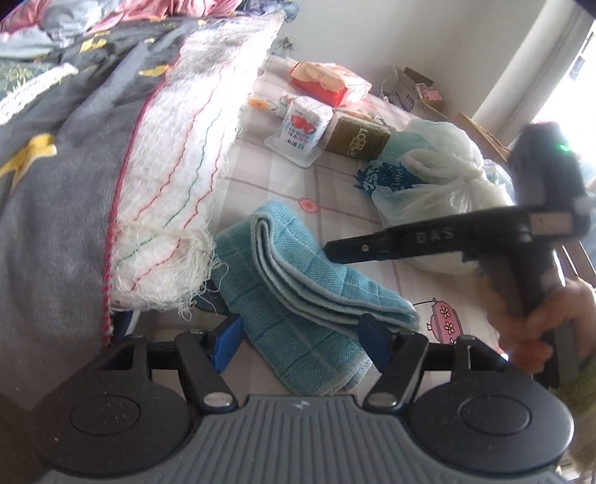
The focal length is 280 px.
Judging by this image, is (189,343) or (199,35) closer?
(189,343)

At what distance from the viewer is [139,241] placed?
11.2 cm

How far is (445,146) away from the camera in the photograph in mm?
280

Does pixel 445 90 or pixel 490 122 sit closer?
pixel 490 122

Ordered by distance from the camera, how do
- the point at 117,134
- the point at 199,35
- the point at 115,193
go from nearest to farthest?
the point at 115,193 < the point at 117,134 < the point at 199,35

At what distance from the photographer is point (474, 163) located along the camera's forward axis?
10.41 inches

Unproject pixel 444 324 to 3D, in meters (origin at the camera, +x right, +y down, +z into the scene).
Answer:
(0.144, 0.070, 0.245)

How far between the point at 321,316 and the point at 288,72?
547mm

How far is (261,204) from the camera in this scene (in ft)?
0.810

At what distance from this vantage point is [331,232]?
262 mm

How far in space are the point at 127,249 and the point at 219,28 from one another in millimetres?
795

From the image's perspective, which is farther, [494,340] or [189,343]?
[494,340]

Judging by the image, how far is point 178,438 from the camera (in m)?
0.045

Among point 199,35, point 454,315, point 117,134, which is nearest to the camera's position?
point 117,134

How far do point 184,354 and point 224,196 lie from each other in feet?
0.583

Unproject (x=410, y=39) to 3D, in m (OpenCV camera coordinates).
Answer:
(0.803, -1.571, 1.464)

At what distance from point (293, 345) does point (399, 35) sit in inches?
86.66

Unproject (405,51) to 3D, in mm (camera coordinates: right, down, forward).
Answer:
(777, -1508, 1555)

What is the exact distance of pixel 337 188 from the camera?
1.012ft

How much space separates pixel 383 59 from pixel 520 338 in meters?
2.162

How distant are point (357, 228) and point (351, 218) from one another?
0.014 metres

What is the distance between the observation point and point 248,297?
175mm

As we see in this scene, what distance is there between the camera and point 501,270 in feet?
0.490
